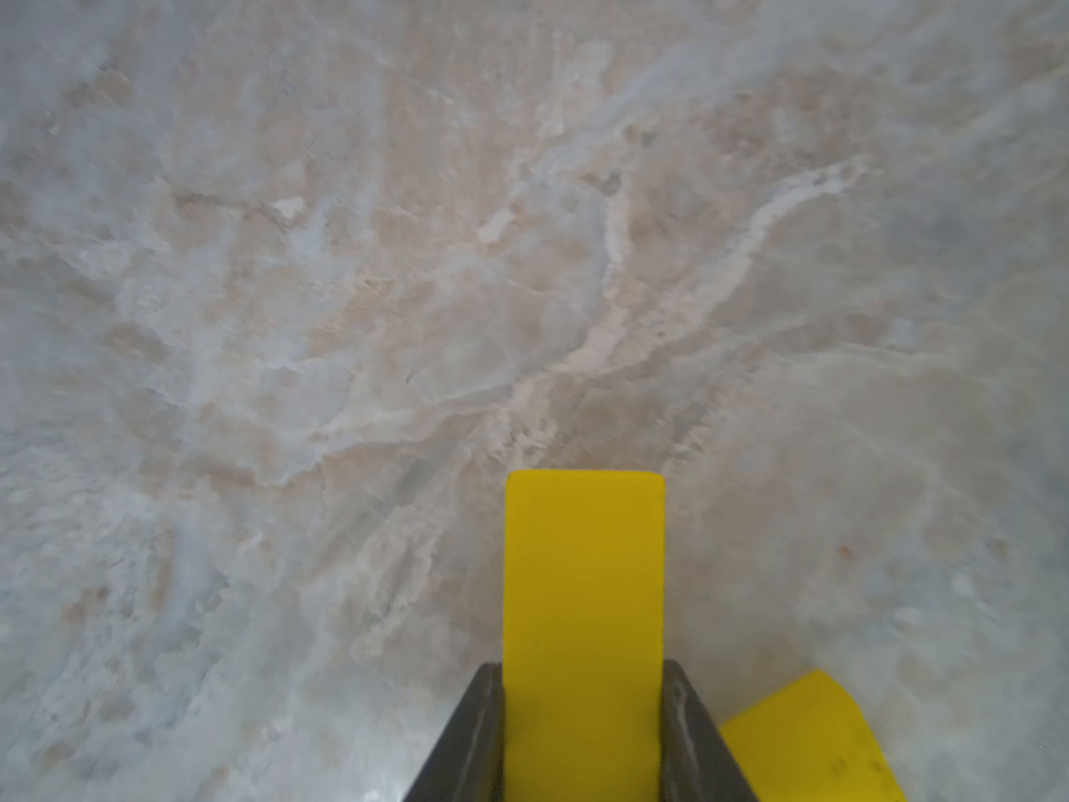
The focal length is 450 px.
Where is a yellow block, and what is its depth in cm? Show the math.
Location: (584, 519)
Edges: (503, 635), (661, 638)
Span in pixels = √((661 − 503)² + (638 − 635)²) = 158 px
Physical span ≈ 2.8 cm
Depth = focal length × physical span ÷ span in pixels = 450 × 2.8 ÷ 158 = 8.0 cm
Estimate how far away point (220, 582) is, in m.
0.113
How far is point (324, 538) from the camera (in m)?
0.114
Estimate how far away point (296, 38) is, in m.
0.123
